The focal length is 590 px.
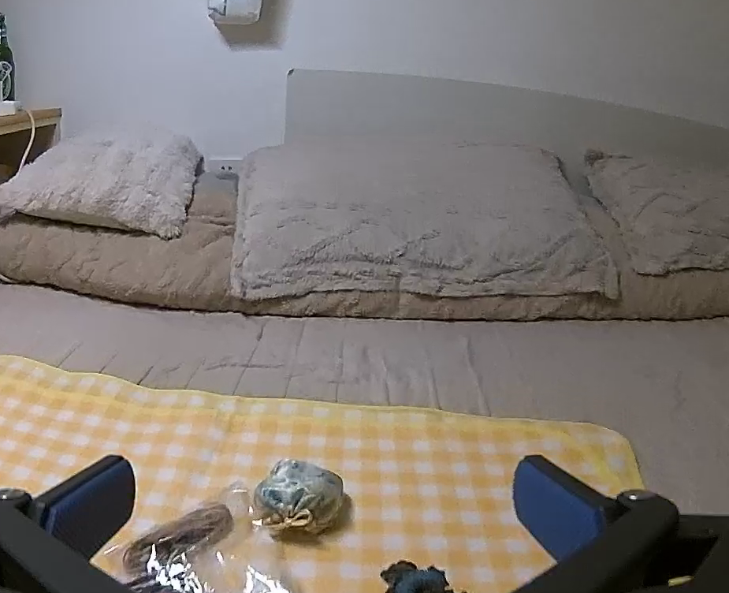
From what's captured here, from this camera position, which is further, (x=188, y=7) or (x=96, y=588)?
(x=188, y=7)

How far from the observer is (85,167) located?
101.5 centimetres

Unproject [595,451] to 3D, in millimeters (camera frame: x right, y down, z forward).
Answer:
(278, 182, 647)

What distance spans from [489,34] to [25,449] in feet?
4.033

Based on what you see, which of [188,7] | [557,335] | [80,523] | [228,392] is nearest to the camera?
[80,523]

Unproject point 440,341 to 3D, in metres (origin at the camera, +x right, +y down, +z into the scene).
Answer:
(0.124, 0.071, 0.941)

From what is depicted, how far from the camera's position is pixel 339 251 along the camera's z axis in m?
1.012

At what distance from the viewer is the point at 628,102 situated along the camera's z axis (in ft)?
4.254

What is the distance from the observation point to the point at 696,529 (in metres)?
0.080

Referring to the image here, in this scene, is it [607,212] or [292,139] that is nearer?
[607,212]

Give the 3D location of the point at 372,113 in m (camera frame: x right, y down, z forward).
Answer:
(0.021, -0.418, 1.298)

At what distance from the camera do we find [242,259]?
99.9cm

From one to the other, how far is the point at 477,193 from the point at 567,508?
1074mm

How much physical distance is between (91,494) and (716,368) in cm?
100.3

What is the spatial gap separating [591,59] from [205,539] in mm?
1307

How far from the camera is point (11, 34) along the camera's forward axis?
117.7 cm

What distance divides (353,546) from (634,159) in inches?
46.29

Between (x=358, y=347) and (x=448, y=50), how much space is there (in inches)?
29.86

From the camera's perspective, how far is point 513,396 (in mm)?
774

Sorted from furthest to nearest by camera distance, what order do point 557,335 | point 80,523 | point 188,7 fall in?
1. point 188,7
2. point 557,335
3. point 80,523

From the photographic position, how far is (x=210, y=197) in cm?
113.2

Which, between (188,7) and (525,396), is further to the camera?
(188,7)

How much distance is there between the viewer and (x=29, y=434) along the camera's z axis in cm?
59.4
